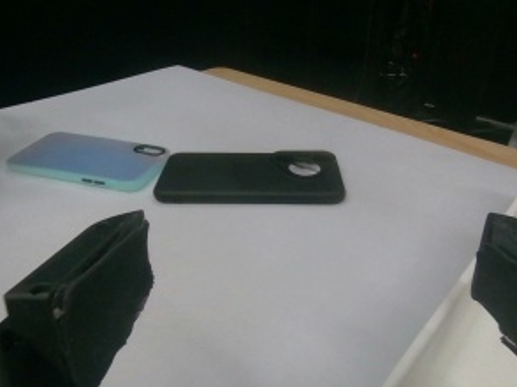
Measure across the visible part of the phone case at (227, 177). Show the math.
True size ≈ 15.9 cm
Endpoints: (160, 177), (340, 177)
Size in the image = 340 - 160 = 180 px
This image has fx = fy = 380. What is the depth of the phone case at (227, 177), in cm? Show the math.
Distance = focal length × true size / size in the image = 380 × 15.9 / 180 = 33.6 cm
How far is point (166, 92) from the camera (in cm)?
54.9
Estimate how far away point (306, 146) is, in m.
0.411
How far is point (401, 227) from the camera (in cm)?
29.7
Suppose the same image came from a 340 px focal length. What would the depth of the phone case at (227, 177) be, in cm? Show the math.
Distance = focal length × true size / size in the image = 340 × 15.9 / 180 = 30.0 cm
